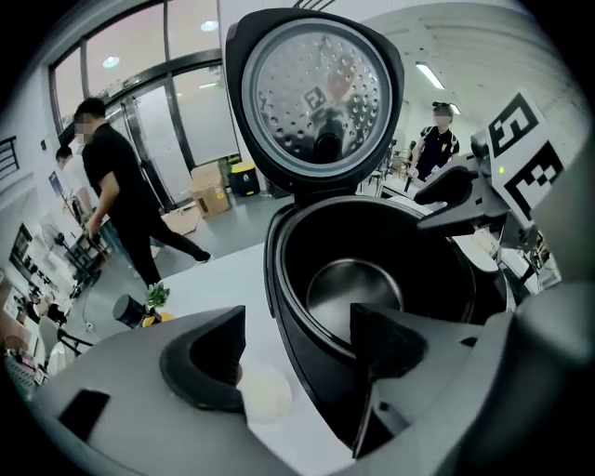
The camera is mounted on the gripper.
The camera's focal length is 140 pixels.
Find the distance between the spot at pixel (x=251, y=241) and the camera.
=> 5.3 feet
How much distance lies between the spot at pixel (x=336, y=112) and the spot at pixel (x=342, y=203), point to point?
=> 0.5 feet
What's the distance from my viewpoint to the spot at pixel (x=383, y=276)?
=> 0.7 feet
